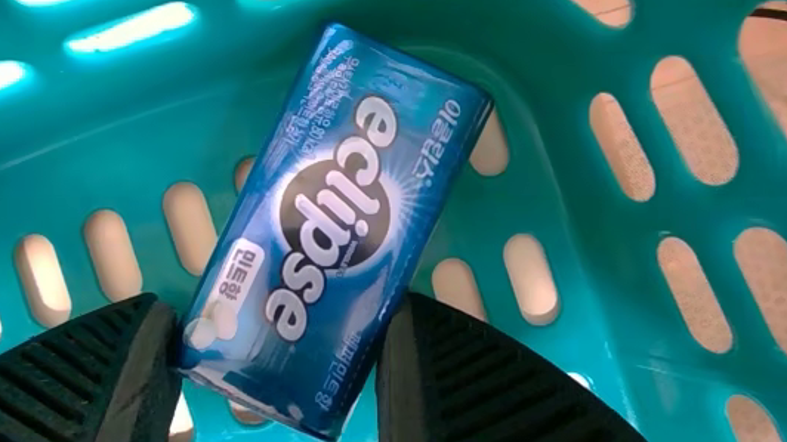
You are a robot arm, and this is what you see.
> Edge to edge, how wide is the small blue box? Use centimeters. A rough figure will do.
~4 cm
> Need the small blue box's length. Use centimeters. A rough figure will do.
~8 cm
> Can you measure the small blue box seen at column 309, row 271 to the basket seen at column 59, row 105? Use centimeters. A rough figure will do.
~7 cm
